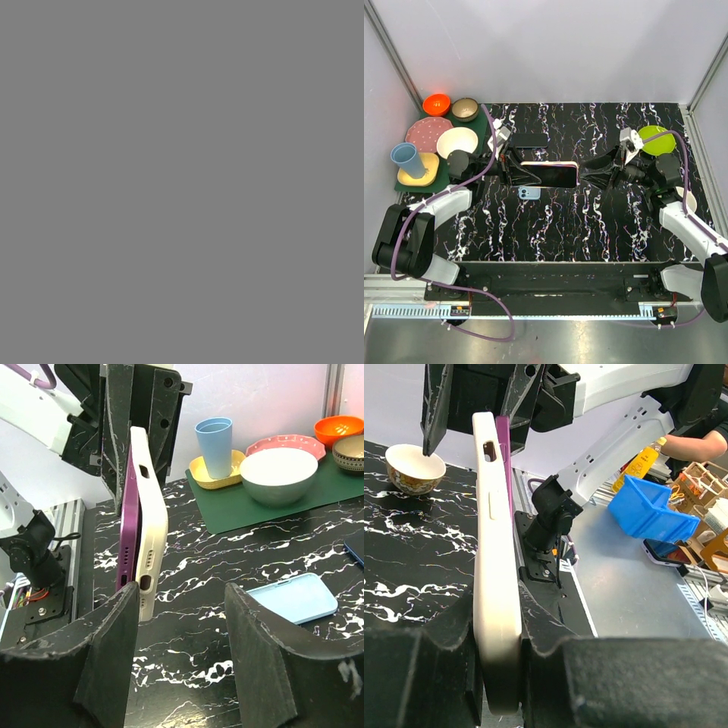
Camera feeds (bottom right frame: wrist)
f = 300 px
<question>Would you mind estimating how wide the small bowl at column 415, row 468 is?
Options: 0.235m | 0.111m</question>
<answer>0.111m</answer>
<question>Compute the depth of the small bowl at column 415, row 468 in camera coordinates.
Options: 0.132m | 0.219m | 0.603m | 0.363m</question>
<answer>0.603m</answer>
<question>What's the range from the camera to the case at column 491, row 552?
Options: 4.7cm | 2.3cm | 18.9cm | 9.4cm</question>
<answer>9.4cm</answer>
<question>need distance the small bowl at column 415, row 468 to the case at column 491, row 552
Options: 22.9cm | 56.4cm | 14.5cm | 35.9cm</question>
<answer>56.4cm</answer>
